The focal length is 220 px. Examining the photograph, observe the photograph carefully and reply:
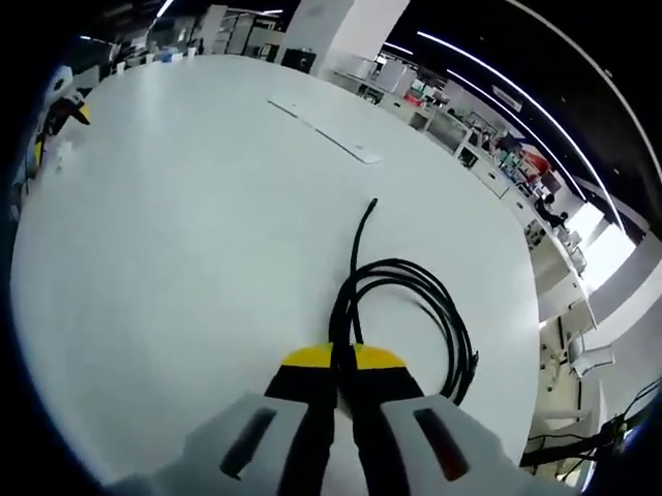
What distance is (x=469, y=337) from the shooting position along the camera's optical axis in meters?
0.178

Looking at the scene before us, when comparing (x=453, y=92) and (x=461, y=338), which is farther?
(x=453, y=92)

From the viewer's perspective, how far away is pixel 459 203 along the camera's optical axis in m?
0.415

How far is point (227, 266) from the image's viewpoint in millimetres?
143

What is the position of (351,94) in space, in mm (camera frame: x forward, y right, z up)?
(809, 36, 698)

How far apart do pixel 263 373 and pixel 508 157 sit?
5.554m

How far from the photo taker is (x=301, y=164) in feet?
0.860

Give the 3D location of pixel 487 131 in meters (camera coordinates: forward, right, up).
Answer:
(4.273, 3.902, 3.138)

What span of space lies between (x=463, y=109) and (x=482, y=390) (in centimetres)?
653.4

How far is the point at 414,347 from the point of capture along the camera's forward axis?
0.160 m

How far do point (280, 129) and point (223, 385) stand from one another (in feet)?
1.166

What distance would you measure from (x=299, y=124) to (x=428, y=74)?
15.472 feet

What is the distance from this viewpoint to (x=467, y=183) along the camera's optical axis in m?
0.569

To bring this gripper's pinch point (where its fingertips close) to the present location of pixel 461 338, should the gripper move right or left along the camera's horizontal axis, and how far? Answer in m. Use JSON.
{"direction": "right", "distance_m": 0.106}

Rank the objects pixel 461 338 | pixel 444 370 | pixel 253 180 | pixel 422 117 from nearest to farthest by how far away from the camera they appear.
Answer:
1. pixel 444 370
2. pixel 461 338
3. pixel 253 180
4. pixel 422 117

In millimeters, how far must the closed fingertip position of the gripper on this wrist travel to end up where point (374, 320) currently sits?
38

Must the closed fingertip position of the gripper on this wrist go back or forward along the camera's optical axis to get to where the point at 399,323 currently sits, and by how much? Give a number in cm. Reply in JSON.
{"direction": "forward", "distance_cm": 4.3}

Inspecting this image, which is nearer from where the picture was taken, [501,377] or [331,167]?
[501,377]

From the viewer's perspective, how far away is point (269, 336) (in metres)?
0.126

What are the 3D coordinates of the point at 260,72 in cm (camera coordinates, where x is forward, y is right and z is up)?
(63.9, -35.0, 73.7)

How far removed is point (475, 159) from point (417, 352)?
2.095 m

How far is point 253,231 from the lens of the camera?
0.563 ft

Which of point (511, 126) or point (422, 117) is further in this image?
point (511, 126)

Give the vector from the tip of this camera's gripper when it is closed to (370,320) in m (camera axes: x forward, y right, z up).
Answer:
(0.035, 0.010, -0.002)

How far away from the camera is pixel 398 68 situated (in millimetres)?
1588

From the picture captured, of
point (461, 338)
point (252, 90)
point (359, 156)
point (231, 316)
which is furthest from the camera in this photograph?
point (252, 90)

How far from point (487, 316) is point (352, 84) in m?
3.020
